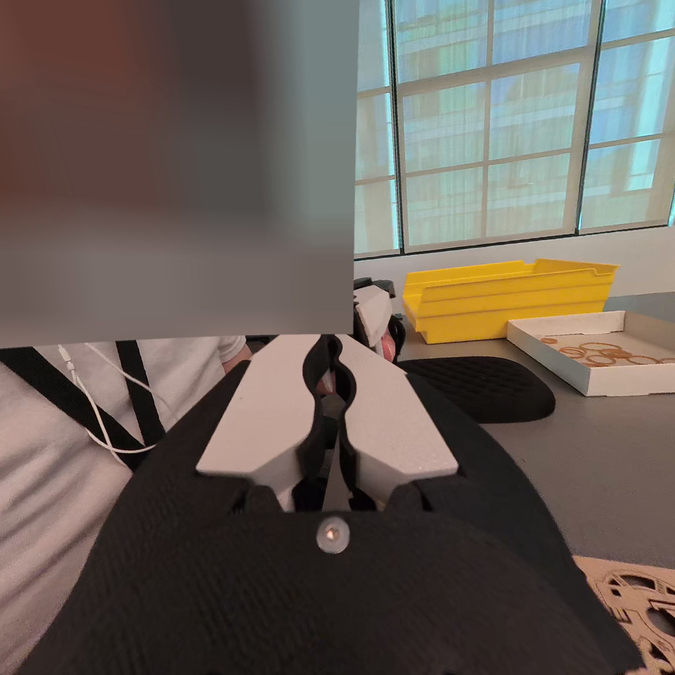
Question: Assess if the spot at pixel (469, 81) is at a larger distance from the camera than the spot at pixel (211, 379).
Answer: Yes.

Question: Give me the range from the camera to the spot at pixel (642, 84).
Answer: 224.9 cm or so.

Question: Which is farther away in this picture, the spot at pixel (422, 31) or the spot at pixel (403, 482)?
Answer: It would be the spot at pixel (422, 31).

